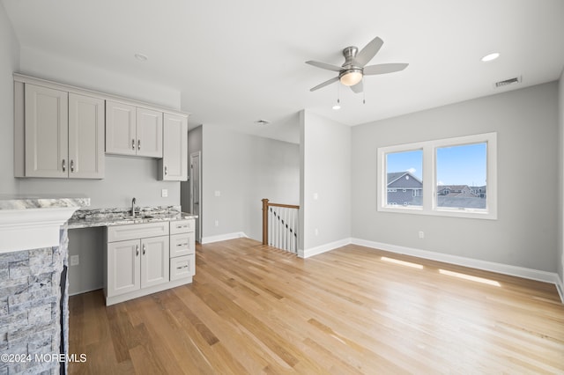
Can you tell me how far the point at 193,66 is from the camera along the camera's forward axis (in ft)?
9.06

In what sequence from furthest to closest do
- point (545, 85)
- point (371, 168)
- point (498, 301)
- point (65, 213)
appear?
1. point (371, 168)
2. point (545, 85)
3. point (498, 301)
4. point (65, 213)

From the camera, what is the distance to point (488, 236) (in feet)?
11.8

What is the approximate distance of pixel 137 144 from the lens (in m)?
2.92

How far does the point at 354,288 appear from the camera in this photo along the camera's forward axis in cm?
297

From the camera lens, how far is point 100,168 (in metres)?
2.67

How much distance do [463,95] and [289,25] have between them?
10.3ft

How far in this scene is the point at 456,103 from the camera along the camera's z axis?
12.7 ft

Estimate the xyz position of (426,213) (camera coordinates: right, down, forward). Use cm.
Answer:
(266, 48, 423)

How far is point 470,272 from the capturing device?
11.5 ft

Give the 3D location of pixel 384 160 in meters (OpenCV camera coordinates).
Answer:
(2.18, -0.57, 4.86)

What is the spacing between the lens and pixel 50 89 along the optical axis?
239 cm

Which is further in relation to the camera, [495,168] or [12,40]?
[495,168]

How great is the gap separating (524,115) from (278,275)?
4265 millimetres

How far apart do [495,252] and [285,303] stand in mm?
3408

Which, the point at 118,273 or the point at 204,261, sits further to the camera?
the point at 204,261

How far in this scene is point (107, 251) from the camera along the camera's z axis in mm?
2479

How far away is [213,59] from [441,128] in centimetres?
390

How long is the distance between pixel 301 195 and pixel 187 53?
9.20 ft

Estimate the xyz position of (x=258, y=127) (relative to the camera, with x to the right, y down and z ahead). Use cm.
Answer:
(-56, -144, 546)

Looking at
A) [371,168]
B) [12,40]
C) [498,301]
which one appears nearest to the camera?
[12,40]

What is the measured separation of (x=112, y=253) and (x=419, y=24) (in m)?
3.79

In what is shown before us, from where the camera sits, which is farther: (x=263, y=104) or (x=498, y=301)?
(x=263, y=104)
